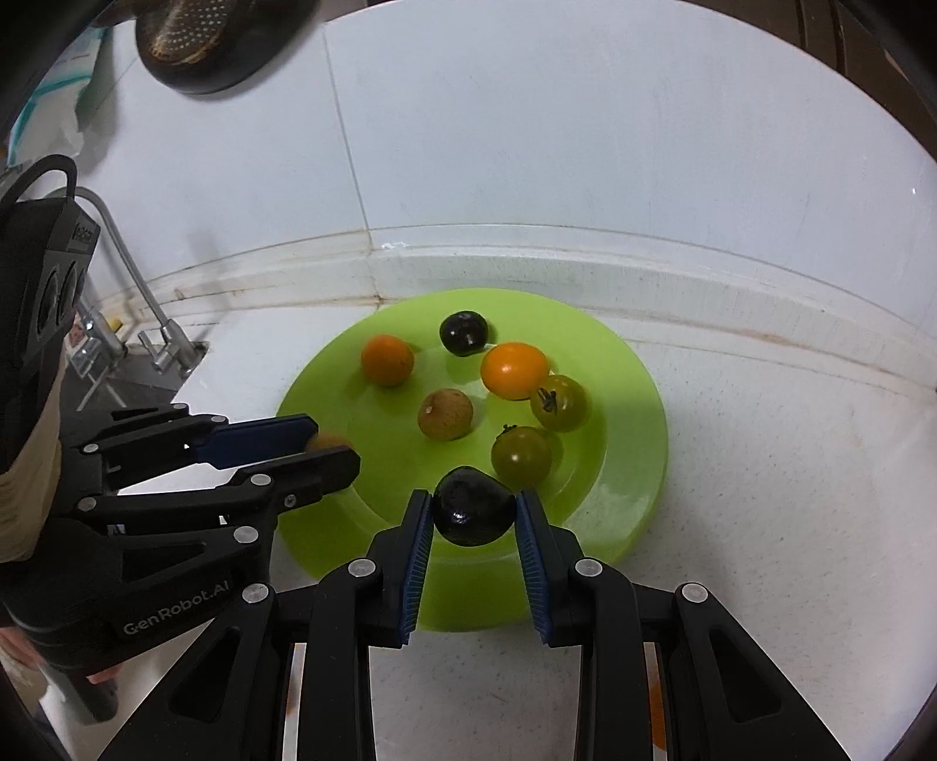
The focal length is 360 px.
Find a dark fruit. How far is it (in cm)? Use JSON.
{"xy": [473, 508], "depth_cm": 10.9}
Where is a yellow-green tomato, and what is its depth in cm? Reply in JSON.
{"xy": [561, 403], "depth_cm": 17.1}
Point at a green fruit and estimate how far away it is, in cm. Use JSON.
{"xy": [522, 458], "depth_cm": 15.6}
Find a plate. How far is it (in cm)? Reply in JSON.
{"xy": [603, 484], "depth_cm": 15.6}
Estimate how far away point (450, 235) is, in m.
0.250
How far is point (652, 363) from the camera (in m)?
0.218
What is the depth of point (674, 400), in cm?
19.7
